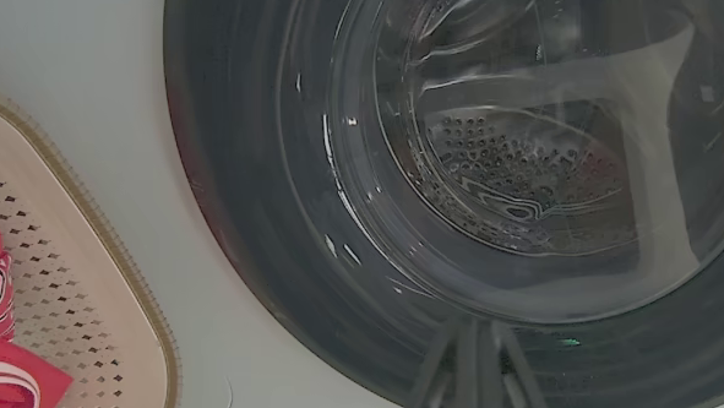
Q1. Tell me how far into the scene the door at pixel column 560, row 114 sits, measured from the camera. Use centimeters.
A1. 41.2 centimetres

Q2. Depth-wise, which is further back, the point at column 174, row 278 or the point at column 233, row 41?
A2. the point at column 174, row 278

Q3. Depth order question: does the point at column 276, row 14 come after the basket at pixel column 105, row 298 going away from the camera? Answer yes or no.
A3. no

